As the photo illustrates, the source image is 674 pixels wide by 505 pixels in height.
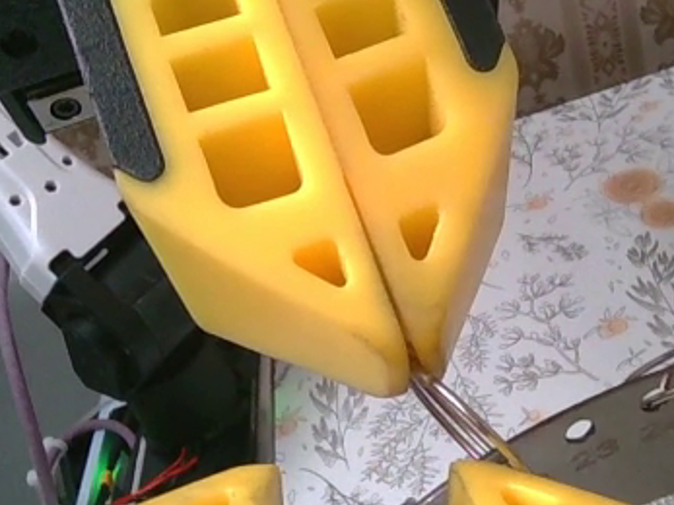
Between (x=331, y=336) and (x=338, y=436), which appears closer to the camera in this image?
(x=331, y=336)

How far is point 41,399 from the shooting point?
567 mm

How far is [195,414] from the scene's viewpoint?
0.44 metres

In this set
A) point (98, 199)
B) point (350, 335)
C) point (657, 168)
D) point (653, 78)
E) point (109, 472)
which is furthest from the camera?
point (653, 78)

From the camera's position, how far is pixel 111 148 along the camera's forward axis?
0.09 m

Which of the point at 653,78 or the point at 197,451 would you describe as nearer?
the point at 197,451

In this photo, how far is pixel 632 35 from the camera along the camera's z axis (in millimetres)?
693

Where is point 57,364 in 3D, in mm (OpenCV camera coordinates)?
(-216, 86, 596)

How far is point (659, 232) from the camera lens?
481 millimetres

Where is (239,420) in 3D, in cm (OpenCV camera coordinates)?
(-5.8, 10.1, 46.5)

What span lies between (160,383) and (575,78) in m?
0.50

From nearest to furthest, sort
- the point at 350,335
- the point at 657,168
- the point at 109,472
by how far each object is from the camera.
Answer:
the point at 350,335
the point at 109,472
the point at 657,168

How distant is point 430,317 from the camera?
86mm

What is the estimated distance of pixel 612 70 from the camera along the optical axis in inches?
28.00

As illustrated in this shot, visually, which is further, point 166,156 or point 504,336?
point 504,336

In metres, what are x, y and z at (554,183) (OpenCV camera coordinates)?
(0.163, -0.052, 0.560)

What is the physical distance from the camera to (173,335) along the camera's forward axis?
1.322ft

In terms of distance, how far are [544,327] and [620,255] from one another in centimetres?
7.5

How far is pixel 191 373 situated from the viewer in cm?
42.8

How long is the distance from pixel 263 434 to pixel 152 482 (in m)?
0.07

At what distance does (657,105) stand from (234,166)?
0.58 metres

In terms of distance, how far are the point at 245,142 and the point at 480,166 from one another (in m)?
0.03
